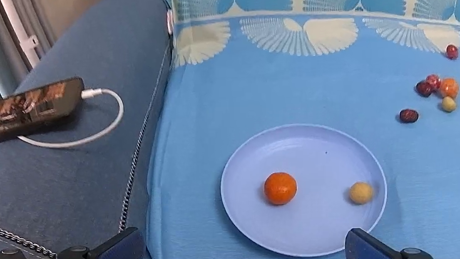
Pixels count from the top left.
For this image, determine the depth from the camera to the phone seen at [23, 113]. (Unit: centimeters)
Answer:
26.8cm
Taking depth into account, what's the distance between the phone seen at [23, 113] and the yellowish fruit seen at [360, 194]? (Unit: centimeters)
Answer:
39.3cm
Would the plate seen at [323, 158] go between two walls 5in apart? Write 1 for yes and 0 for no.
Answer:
0
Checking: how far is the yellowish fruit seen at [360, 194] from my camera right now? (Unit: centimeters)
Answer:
34.5cm
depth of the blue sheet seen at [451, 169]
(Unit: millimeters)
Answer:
372mm
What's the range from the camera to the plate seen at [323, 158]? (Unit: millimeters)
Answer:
405mm
